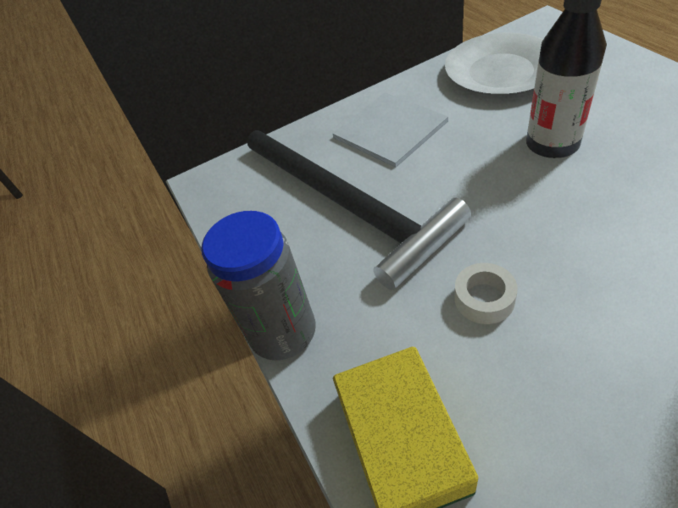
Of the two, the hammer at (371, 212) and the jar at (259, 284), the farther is the hammer.
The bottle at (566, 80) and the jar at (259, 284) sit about 0.34 m from each other.
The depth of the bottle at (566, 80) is 0.47 m.
